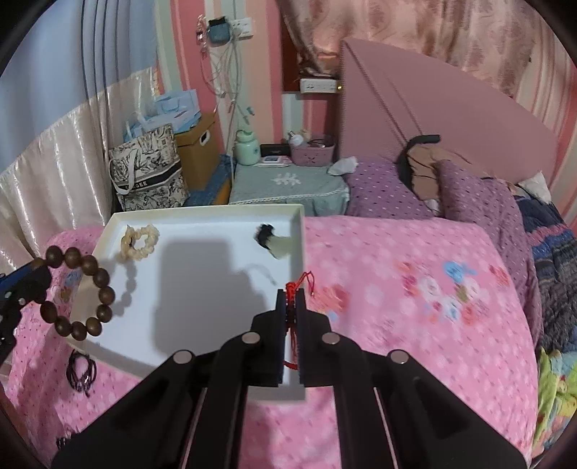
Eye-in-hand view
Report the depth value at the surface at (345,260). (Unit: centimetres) Its depth is about 27.3cm.
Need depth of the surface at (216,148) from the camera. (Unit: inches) Close to 37.4in.
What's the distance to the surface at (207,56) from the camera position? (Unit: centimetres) It's about 64.3cm away.
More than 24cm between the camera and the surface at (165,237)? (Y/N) Y.
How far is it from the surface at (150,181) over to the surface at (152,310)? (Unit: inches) Roughly 21.1in.
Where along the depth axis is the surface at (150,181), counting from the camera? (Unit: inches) 23.8in, roughly.
